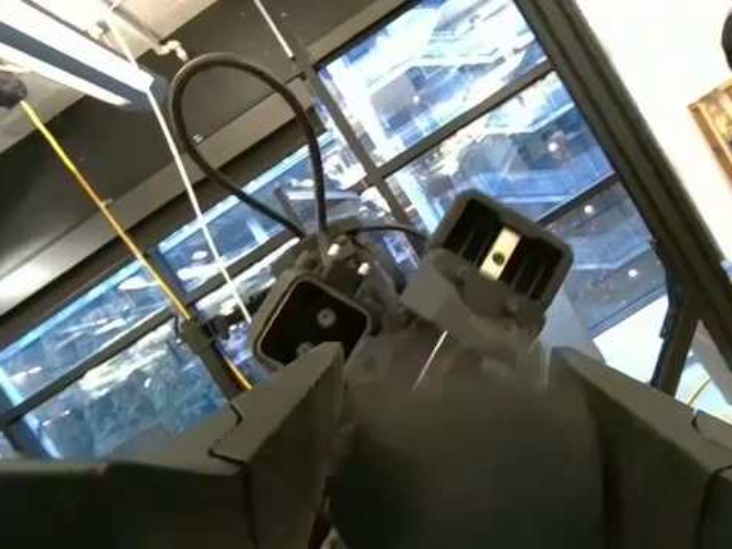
### Is the distance from the camera to the spot at pixel column 658, row 110 smaller than the distance from the camera to the spot at pixel column 412, row 197? Yes or no?
Yes.

### What depth would a depth sensor at the camera report for the spot at pixel column 142, row 365?
Around 3.45 meters.

### I need to know: is the spot at pixel column 29, row 450 over 8 meters from the camera? Yes or no?
No.

### Identify the one closer to the camera: the spot at pixel column 128, row 421 or the spot at pixel column 279, row 345.
The spot at pixel column 279, row 345, by the look of it.

